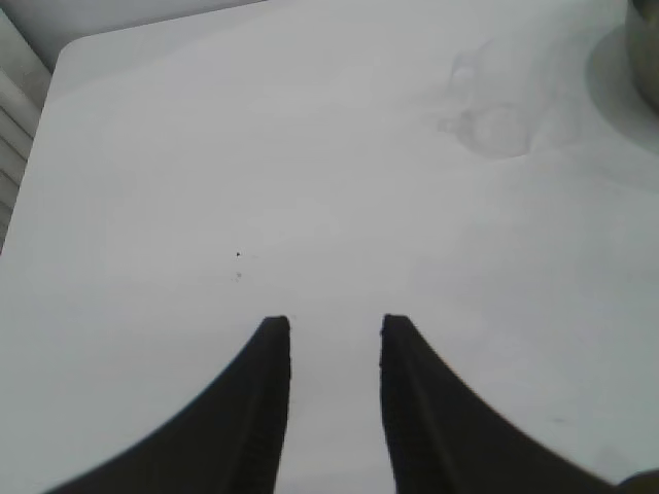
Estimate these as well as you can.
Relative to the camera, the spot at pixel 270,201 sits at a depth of seventeen inches.
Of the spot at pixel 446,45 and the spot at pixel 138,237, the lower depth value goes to the spot at pixel 138,237.
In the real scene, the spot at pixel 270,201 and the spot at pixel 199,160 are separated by three inches, point to point.
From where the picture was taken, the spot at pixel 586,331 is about thirteen inches away.
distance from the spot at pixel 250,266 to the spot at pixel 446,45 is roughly eleven inches
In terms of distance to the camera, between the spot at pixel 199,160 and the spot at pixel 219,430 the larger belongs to the spot at pixel 199,160.
